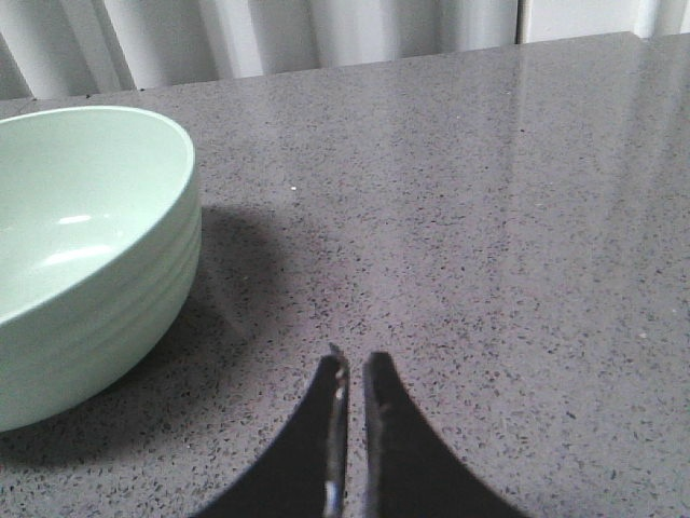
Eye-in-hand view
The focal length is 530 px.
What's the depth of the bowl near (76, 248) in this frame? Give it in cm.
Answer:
34 cm
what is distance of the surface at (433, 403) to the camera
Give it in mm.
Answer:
241 mm
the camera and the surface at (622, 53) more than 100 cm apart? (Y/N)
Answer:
N
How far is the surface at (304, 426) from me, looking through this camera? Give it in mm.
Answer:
83 mm
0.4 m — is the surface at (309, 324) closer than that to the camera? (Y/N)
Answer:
Y
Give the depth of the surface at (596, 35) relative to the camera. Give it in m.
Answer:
0.57 m
